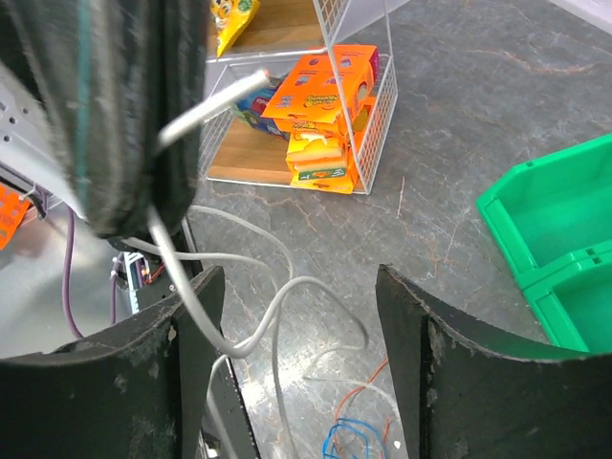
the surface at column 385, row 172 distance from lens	22 in
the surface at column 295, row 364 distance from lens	18 in
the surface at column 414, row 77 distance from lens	25 in
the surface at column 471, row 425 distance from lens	3 in
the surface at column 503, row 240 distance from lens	17 in
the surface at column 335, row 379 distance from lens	18 in
